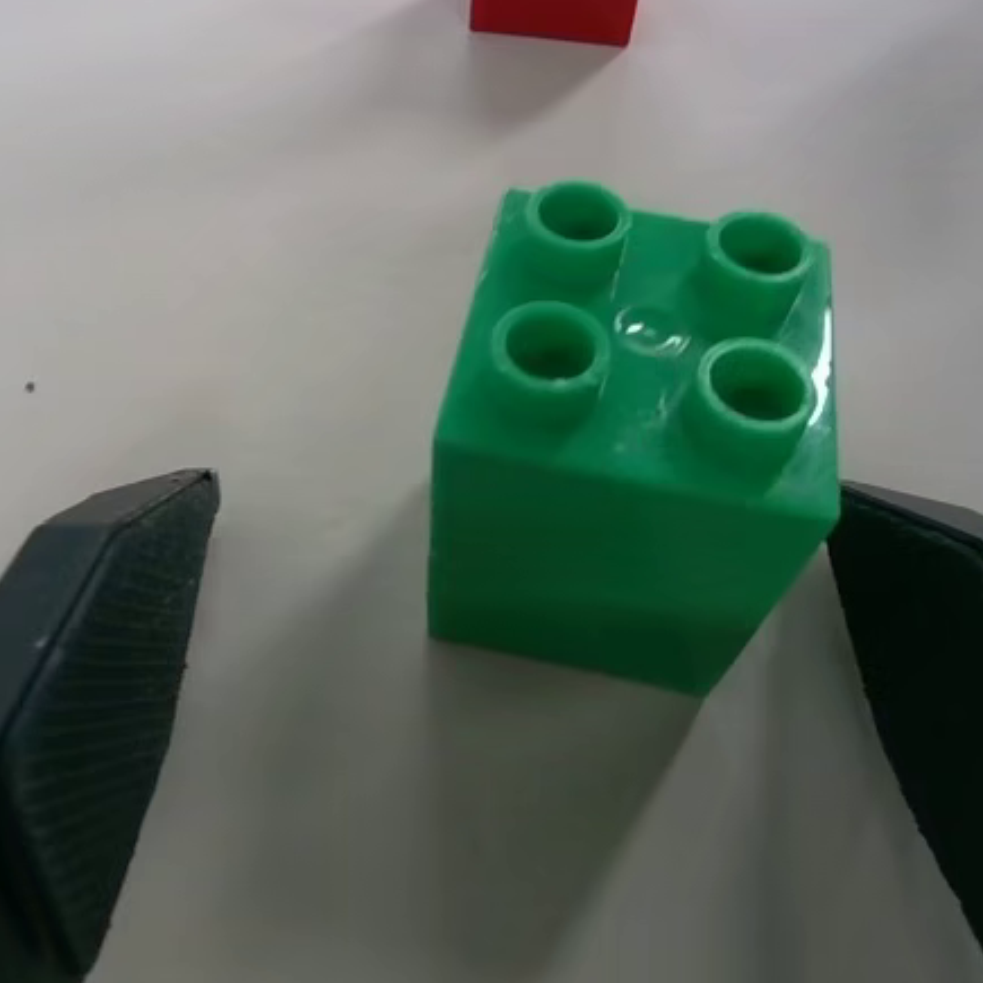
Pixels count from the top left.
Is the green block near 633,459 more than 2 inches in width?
no

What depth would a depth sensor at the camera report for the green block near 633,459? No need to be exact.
About 3 inches from the camera.

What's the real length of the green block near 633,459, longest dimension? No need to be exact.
2 inches, roughly.

